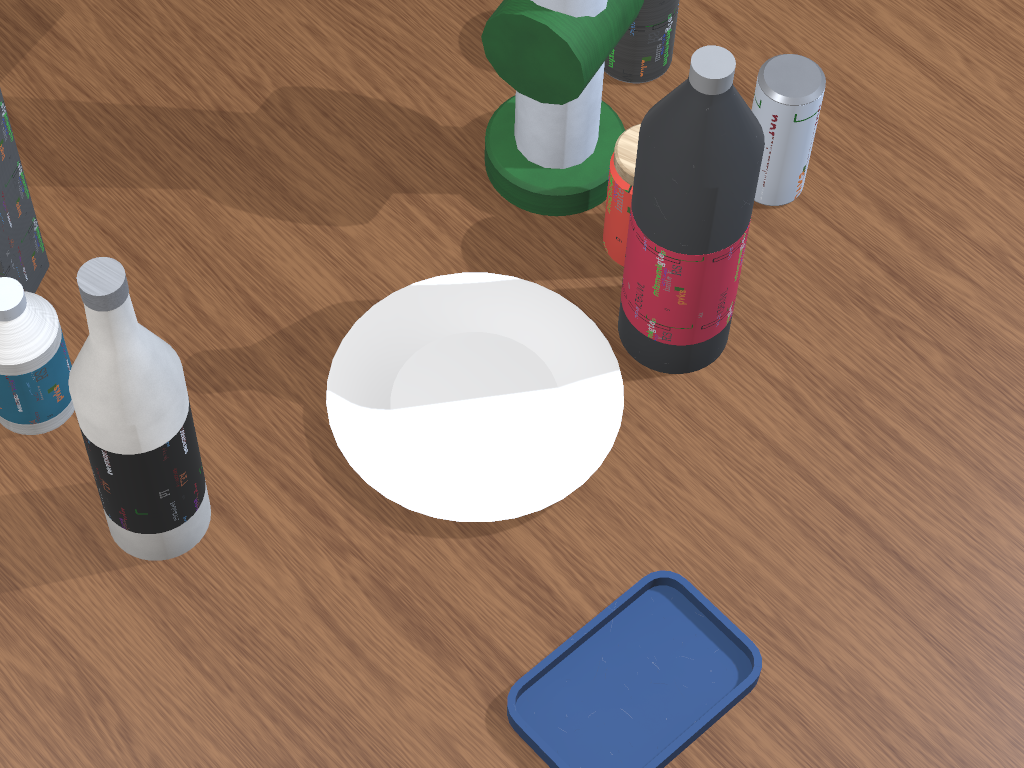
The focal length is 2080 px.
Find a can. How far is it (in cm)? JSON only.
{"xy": [786, 124], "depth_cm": 162.3}
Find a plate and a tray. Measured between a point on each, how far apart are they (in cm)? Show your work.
Plate: at (475, 397), depth: about 160.1 cm
Tray: at (636, 680), depth: about 147.4 cm
Difference in the image plane: about 23.1 cm
Depth difference = 160.1 - 147.4 = 12.7 cm
Straight-line distance = sqrt(difference in the image plane^2 + depth difference^2) = sqrt(23.1^2 + 12.7^2) = 26.4 cm
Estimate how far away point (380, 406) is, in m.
1.591
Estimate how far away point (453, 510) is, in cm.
153.3
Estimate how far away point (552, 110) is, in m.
1.627
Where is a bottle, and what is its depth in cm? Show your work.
Position in the image: (136, 423)
Opposite edges: (79, 423), (187, 393)
Size in pixels = sqrt((187 - 79)^2 + (423 - 393)^2) = 112 px
Real size: about 7.4 cm
Depth = focal length * real size / size in pixels = 2080 * 7.4 / 112 = 137.4 cm
